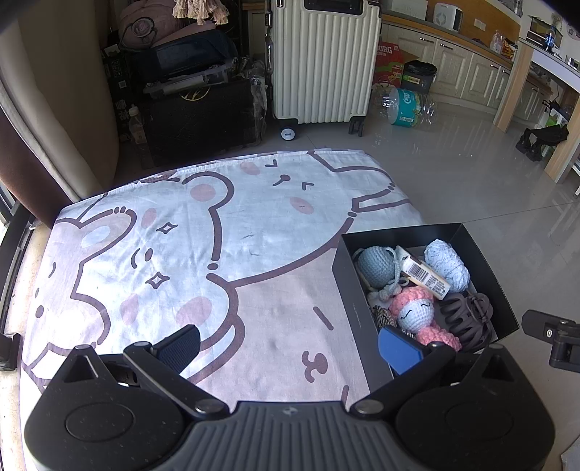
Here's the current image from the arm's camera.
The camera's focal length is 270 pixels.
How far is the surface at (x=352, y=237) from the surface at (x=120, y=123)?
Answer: about 0.928m
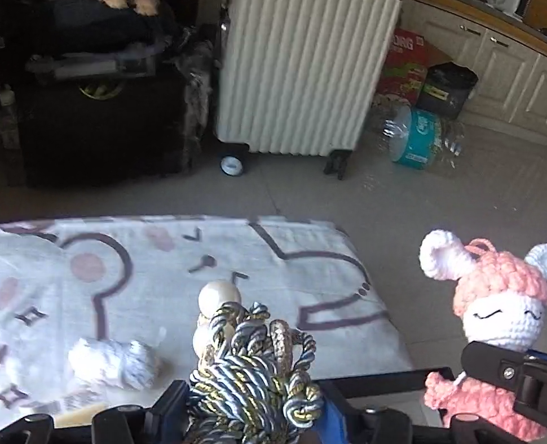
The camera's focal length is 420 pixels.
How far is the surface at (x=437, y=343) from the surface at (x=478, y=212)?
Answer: about 0.553m
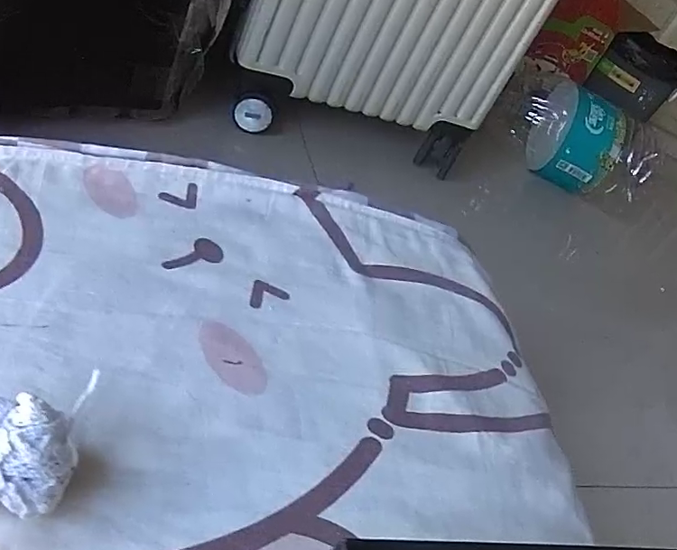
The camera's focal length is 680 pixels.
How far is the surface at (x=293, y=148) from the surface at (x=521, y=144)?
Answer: about 0.461m
